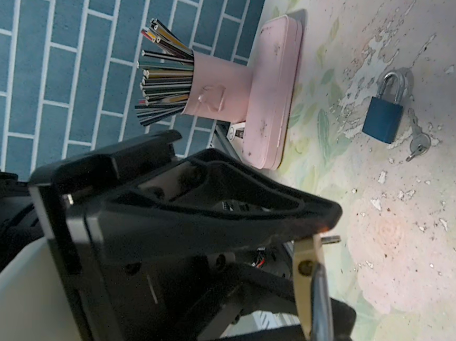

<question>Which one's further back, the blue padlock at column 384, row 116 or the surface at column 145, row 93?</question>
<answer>The surface at column 145, row 93.</answer>
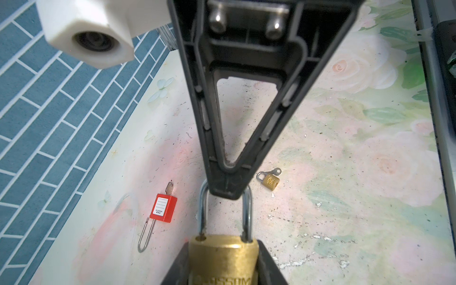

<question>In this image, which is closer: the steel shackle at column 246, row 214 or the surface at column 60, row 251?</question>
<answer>The steel shackle at column 246, row 214.</answer>
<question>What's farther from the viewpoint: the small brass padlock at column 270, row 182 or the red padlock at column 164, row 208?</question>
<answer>The red padlock.</answer>
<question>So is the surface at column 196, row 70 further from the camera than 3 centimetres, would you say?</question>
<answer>Yep.</answer>
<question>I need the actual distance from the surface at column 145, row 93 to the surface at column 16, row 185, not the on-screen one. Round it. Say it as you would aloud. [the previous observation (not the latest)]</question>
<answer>Twenty-six centimetres.</answer>
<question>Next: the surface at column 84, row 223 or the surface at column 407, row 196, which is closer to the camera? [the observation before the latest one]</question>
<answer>The surface at column 84, row 223.</answer>
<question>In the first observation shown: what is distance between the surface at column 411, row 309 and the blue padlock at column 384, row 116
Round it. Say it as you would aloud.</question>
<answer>Sixteen centimetres.</answer>
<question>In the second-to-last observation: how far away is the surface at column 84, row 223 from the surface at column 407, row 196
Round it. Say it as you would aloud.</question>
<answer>Twenty-five centimetres.</answer>
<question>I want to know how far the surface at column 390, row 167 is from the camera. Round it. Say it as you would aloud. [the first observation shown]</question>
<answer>Thirty-one centimetres.</answer>
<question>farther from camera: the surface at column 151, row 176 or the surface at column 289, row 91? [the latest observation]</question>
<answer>The surface at column 151, row 176.</answer>
